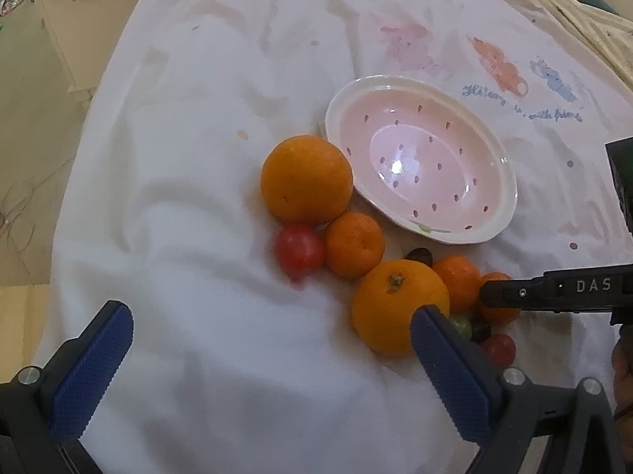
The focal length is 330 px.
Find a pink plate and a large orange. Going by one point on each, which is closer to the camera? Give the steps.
Pink plate: pixel (424, 158), depth ≈ 29.3 cm
Large orange: pixel (305, 180), depth ≈ 20.3 cm
Compare the depths: 20.3 < 29.3
Answer: large orange
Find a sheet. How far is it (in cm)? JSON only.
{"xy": [246, 393], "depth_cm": 15.9}
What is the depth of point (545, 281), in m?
0.138
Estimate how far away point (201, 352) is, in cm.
16.9
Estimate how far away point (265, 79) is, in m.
0.304
